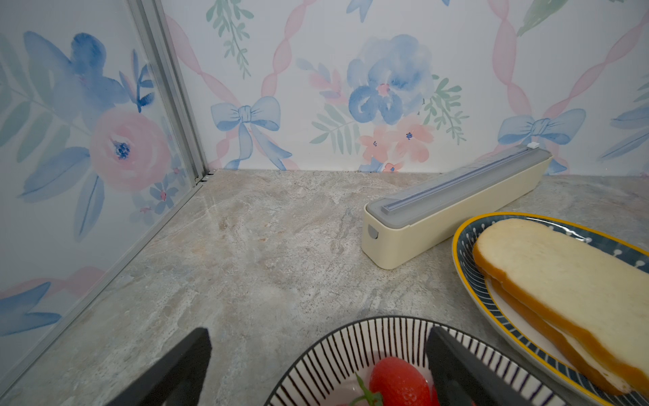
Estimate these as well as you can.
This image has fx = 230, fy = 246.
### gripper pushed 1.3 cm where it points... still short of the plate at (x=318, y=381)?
Yes.

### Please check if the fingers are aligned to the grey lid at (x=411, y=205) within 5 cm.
No.

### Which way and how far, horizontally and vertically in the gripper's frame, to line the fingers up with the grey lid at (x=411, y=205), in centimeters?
The gripper should go 10 cm to the right and 3 cm down.

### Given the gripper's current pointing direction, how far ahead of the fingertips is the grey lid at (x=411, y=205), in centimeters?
17 cm from the fingertips.

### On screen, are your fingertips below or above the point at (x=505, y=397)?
In the photo, the fingertips are above the point at (x=505, y=397).

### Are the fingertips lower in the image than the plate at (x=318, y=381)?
No.

